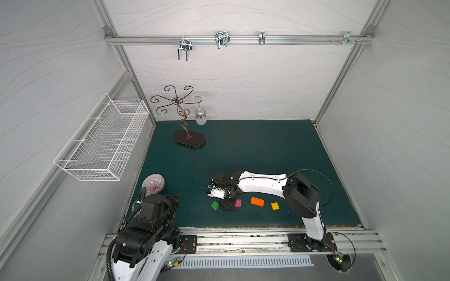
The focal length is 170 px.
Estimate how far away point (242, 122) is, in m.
1.25
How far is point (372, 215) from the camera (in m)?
0.81
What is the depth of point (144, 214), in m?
0.49
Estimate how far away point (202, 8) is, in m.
0.74
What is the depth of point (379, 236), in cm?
77.5
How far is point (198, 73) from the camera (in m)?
0.99
